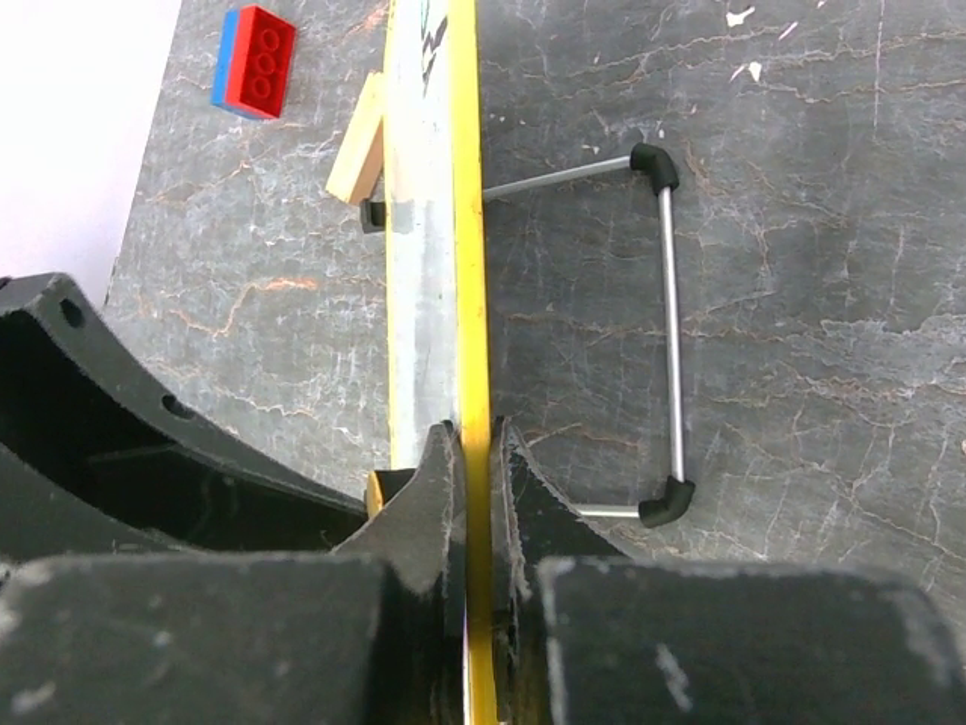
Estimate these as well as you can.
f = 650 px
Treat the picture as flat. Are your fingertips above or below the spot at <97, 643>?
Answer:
In the picture, the fingertips are above the spot at <97, 643>.
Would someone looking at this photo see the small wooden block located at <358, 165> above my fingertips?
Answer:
Yes.
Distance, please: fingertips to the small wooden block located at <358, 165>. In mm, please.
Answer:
That's about 271 mm.
